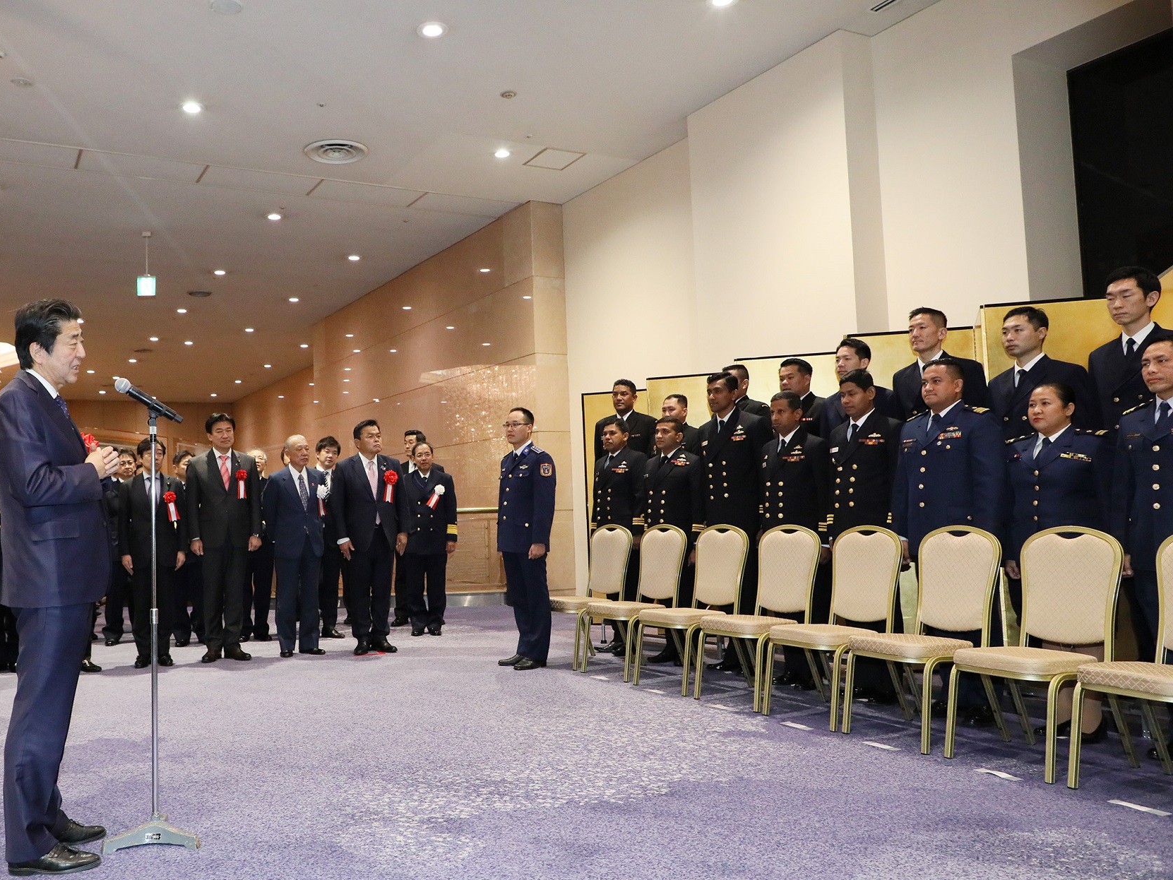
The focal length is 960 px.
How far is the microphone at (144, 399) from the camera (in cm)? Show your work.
Opposite edges: (113, 379), (182, 421)
Actual span across the line of sight ≈ 23.3 cm
Span in the image = √((182 - 113)² + (421 - 379)²) = 81 px
Distance from the camera = focal length × actual span / span in the image = 960 × 23.3 / 81 = 276.1 cm
